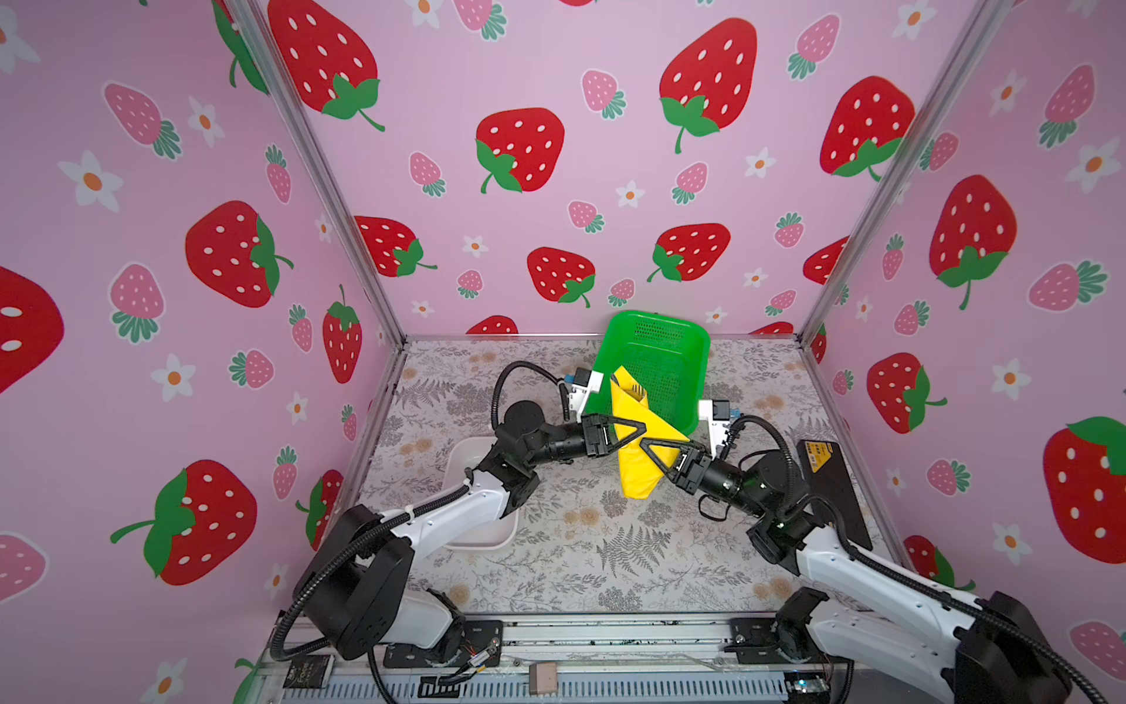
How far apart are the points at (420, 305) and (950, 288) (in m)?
1.20
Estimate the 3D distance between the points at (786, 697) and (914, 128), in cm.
107.5
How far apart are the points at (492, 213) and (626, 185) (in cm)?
30.7
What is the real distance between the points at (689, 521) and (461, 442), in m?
0.52
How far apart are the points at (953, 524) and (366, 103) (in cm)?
127.8
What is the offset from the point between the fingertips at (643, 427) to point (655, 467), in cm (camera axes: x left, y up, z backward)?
-1.6, -5.8, 3.1
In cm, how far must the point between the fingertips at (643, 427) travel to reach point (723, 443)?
12.6
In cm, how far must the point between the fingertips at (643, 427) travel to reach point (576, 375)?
13.8
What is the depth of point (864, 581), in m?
0.51
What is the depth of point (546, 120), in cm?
85.2
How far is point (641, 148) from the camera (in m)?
0.89
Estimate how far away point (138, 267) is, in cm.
54.0
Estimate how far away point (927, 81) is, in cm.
79.4
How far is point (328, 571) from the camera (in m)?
0.45
